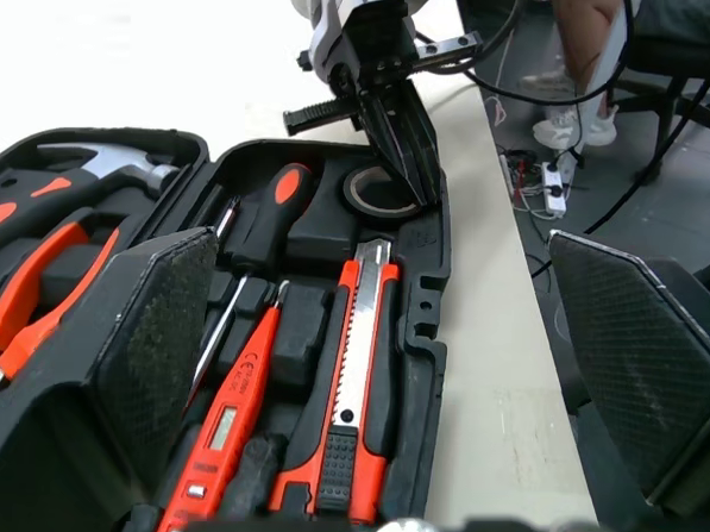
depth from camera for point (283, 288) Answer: I'd estimate 0.239 m.
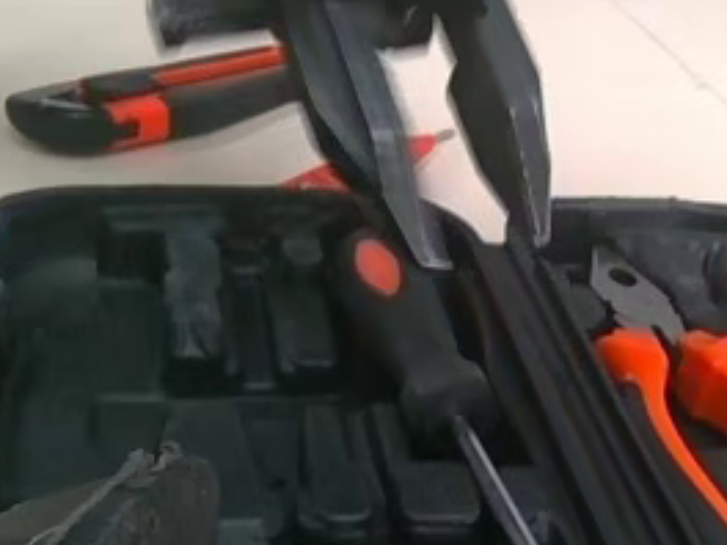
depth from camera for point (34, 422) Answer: I'd estimate 0.266 m.
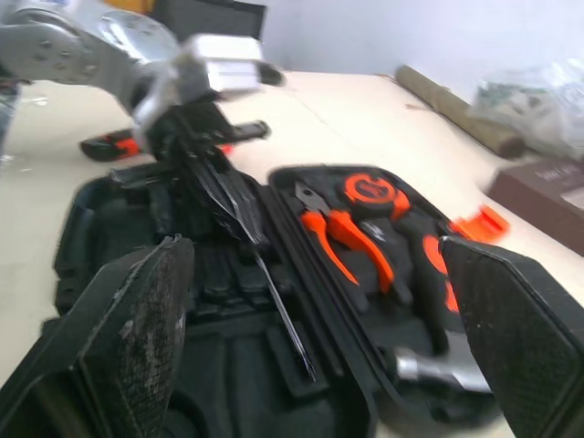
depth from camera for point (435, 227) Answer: I'd estimate 0.304 m.
